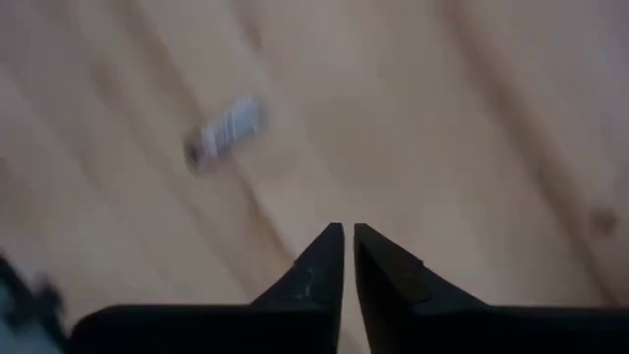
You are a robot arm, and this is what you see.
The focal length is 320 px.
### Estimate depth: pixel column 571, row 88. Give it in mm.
Roughly 145 mm from the viewpoint.

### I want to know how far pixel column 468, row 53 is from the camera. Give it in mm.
I'd say 149 mm.

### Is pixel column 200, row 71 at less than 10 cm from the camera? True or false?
false

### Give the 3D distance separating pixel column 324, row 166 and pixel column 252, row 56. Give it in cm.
Looks like 7.0 cm.

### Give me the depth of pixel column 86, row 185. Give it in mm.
208 mm from the camera.

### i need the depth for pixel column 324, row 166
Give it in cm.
It's about 17.5 cm away.

